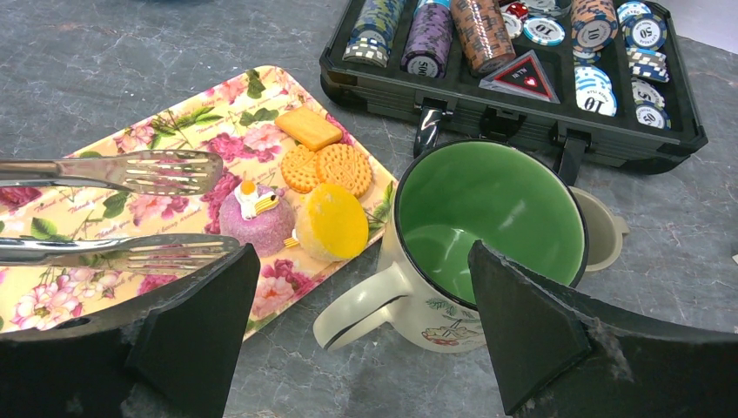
### Which is closer to the gripper's fingertips, the yellow treat seen at (x=300, y=122) or the green-lined mug seen at (x=478, y=192)?
A) the green-lined mug
B) the yellow treat
A

### Given the floral tray seen at (x=218, y=122) and the pink cake seen at (x=265, y=231), which one is closer to the end-effector's fingertips?
A) the floral tray
B) the pink cake
B

